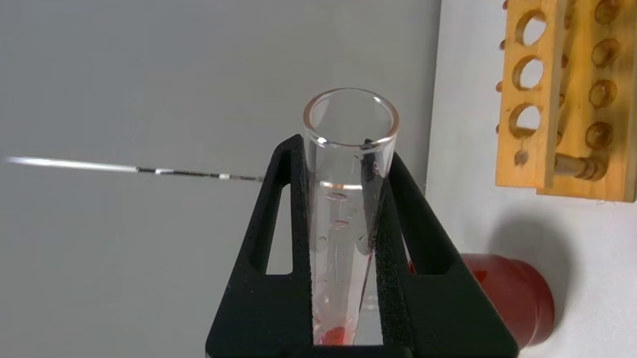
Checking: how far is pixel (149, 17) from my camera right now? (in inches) Approx. 14.0 in
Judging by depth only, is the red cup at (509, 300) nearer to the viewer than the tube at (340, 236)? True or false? False
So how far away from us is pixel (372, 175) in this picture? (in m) Approx. 0.102 m
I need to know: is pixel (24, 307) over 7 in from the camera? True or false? True
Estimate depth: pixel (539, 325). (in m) Approx. 0.313 m
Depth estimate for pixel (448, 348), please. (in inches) Approx. 2.6 in
